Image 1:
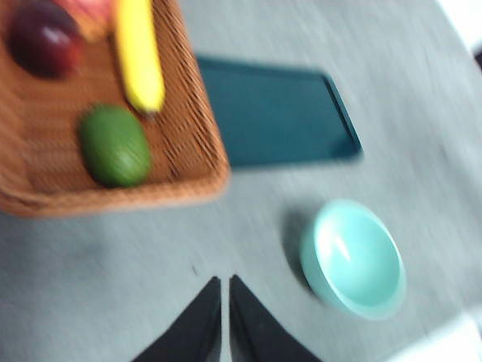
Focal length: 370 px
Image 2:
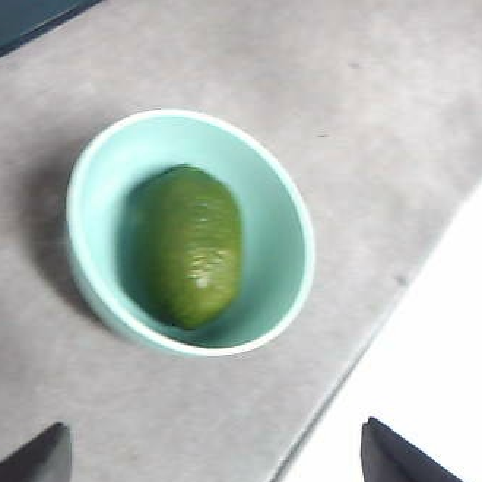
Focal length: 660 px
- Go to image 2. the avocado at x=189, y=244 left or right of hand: Left
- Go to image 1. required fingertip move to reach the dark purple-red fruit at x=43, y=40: Left 16 cm, up 8 cm, forward 24 cm
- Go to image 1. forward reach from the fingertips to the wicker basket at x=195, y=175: 24 cm
